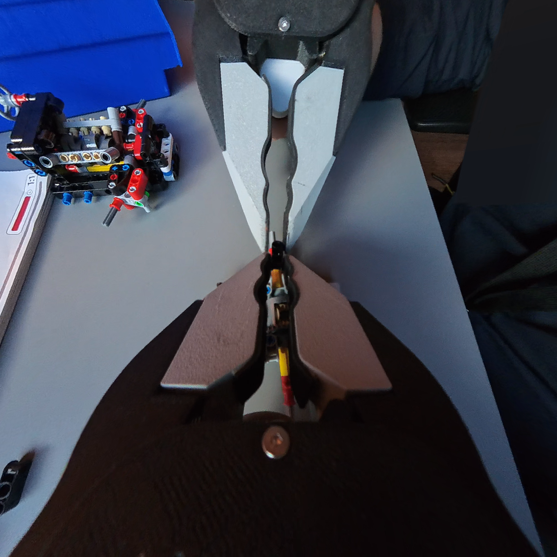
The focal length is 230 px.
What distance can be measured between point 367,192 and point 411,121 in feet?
0.593

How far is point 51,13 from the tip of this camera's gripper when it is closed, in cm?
23.1

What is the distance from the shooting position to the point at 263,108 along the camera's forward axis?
126 millimetres

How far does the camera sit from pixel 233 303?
0.094m

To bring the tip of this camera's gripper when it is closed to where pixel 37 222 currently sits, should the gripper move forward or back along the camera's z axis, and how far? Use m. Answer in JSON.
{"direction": "forward", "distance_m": 0.027}

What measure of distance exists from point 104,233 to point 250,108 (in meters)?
0.147

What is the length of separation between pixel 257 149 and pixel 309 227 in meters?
0.083

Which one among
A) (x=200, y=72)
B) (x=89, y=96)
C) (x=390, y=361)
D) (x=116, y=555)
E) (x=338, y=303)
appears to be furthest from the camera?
(x=89, y=96)

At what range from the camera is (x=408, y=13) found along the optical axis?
211 mm

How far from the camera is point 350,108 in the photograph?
0.127 meters

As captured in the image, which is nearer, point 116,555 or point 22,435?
point 116,555

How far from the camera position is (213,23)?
0.377 feet

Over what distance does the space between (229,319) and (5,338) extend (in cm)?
17.8

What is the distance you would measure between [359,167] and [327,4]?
12.8 cm

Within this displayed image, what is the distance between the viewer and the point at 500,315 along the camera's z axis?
18.4 centimetres

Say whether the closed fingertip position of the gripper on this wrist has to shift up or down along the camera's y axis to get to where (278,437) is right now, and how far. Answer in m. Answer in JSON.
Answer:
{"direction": "down", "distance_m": 0.050}

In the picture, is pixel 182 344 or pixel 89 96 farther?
pixel 89 96

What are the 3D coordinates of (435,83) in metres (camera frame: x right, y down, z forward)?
(0.177, -0.219, 0.262)

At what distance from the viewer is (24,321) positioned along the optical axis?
15.9cm

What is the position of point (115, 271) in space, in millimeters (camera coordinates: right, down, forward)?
(-122, -5, 175)

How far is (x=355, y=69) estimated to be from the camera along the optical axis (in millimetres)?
122

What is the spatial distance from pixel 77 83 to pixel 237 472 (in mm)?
309

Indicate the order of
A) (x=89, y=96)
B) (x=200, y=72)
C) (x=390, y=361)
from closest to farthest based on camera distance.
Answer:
(x=390, y=361), (x=200, y=72), (x=89, y=96)

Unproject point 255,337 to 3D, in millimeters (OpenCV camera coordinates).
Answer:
(-8, 20, 79)

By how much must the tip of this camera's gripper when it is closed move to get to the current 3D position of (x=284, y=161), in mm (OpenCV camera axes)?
(6, -96, 70)

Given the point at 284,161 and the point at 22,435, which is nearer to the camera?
the point at 22,435

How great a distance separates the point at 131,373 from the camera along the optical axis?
0.068 meters
